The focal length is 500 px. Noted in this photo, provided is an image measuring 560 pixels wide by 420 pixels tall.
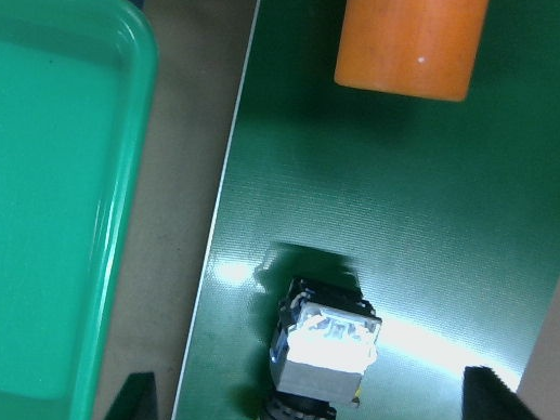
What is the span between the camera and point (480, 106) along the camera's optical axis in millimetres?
196

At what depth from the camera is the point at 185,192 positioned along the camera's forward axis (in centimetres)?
26.8

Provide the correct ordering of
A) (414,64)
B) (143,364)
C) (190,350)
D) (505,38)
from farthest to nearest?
1. (143,364)
2. (190,350)
3. (505,38)
4. (414,64)

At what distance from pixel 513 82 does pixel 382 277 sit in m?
0.093

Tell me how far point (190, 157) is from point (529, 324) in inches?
7.05

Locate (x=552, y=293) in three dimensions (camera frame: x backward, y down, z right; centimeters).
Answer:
(-21.6, 3.6, 11.7)

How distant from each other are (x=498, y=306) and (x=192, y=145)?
165 mm

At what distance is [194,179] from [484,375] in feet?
0.573

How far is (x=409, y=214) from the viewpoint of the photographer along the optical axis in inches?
8.13

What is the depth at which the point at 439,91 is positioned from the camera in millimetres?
154

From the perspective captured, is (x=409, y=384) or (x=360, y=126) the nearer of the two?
(x=360, y=126)

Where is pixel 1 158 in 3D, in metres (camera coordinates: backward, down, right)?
(-0.257, -0.027, -0.145)

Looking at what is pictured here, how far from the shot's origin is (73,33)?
242 millimetres

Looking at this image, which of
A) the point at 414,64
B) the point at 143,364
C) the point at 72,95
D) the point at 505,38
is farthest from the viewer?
the point at 143,364

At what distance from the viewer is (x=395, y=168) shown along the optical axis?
0.660 feet

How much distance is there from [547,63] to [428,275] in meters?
0.096

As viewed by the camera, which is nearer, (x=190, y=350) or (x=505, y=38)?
(x=505, y=38)

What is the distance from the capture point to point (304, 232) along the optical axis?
207mm

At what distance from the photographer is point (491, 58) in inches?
7.53

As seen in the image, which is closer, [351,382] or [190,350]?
[351,382]

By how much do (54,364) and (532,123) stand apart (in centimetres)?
27.6

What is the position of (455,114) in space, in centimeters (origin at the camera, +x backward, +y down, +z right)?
(-19.6, -3.8, 6.9)

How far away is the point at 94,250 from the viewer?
0.271 m
